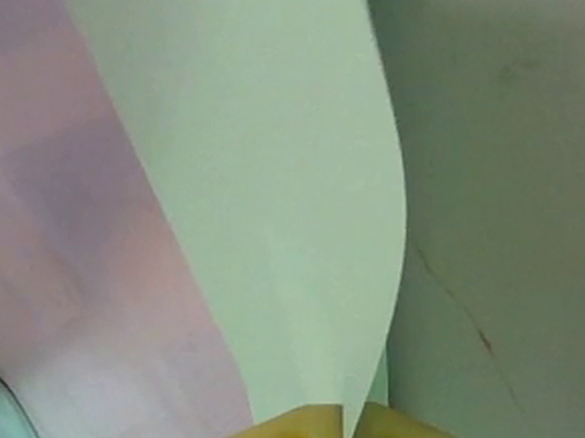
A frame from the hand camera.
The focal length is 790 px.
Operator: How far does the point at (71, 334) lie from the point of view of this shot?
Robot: approx. 33.0 cm
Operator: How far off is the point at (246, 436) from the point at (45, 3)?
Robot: approx. 14.9 cm
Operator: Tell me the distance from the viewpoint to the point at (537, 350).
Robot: approx. 11.2 cm
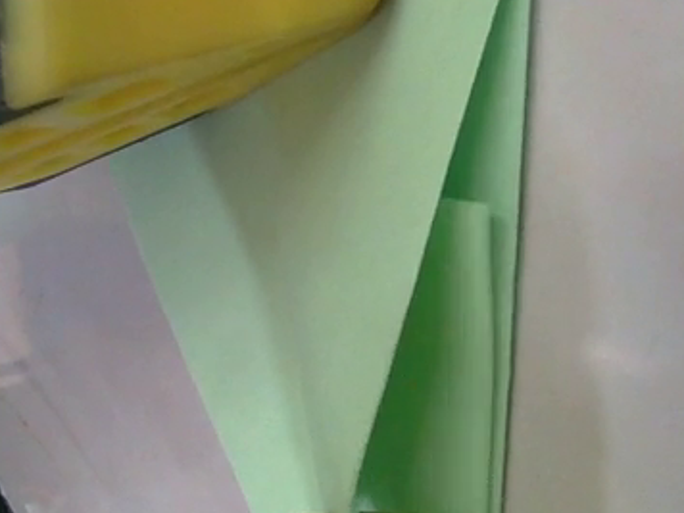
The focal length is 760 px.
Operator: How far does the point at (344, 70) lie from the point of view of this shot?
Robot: approx. 9.2 cm
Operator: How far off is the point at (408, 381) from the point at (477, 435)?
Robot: approx. 1.2 cm
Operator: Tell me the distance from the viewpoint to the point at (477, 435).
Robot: approx. 8.2 cm
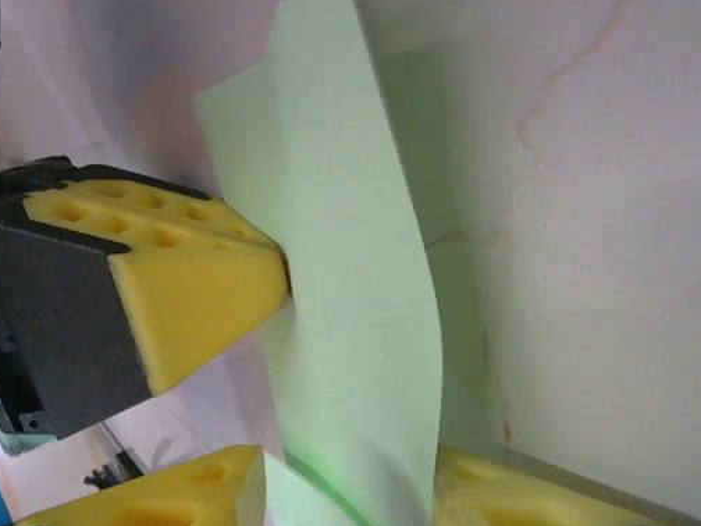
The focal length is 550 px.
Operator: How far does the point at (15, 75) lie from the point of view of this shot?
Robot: approx. 38.8 cm
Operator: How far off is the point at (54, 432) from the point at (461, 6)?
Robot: approx. 13.3 cm
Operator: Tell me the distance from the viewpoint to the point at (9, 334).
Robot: approx. 13.1 cm
